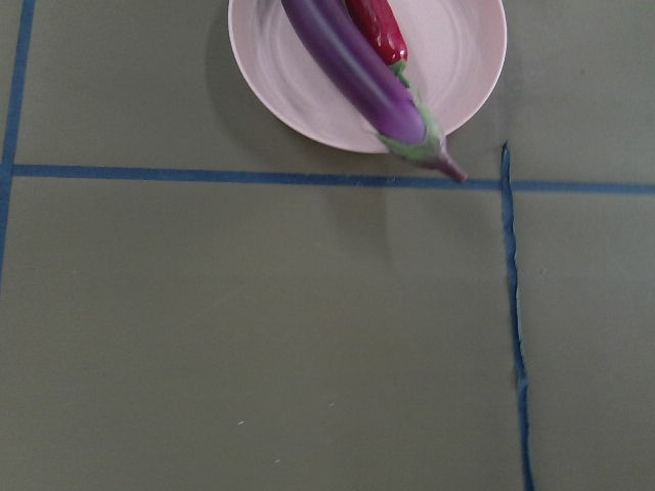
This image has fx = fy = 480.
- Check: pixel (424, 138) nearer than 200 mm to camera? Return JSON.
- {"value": false}
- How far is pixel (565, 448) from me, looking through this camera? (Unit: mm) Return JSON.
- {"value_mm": 356}
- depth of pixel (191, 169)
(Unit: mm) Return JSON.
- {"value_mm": 380}
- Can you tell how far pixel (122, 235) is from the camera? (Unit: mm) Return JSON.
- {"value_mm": 372}
